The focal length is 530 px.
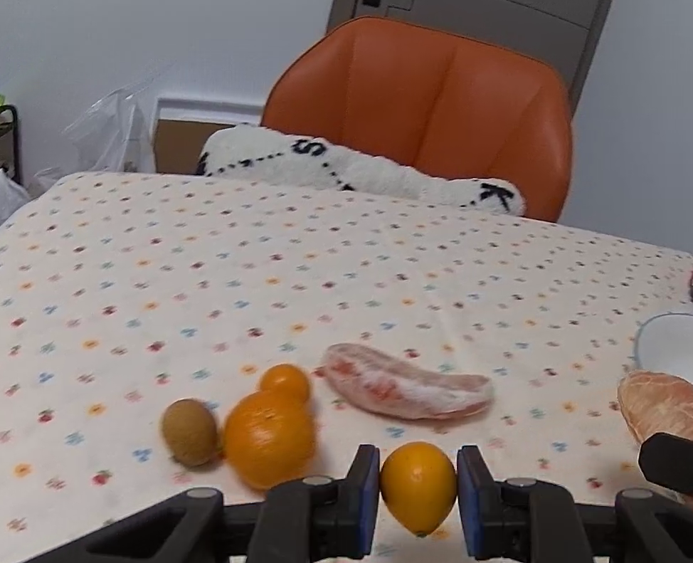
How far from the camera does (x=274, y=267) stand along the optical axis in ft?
1.18

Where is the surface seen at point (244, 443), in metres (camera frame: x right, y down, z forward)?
(-0.040, 0.061, 0.194)

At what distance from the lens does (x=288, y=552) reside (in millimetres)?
75

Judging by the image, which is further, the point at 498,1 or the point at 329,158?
the point at 498,1

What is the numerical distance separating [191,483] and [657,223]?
1408 millimetres

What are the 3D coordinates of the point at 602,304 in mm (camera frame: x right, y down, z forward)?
(210, 16, 401)

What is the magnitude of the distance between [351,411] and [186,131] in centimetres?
149.5

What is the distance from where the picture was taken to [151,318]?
29.0 centimetres

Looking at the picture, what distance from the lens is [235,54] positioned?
153.5cm

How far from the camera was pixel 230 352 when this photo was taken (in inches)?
10.90

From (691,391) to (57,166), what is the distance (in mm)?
1898

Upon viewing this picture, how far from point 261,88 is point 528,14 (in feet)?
2.94

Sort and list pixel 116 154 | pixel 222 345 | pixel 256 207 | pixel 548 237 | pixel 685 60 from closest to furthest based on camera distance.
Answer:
pixel 222 345 < pixel 256 207 < pixel 548 237 < pixel 685 60 < pixel 116 154

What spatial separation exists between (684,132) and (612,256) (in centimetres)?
97.5

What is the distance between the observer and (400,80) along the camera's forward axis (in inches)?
31.71

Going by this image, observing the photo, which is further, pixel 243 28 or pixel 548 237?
pixel 243 28

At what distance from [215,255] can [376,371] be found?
0.17 metres

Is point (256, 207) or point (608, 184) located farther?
point (608, 184)

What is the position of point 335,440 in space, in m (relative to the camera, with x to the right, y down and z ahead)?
(-0.006, 0.073, 0.236)

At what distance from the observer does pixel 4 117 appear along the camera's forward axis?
1.42m

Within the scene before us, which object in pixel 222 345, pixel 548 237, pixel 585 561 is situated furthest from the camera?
pixel 548 237

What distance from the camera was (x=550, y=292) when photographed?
0.40 metres

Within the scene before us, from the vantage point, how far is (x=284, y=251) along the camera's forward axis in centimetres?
38.1
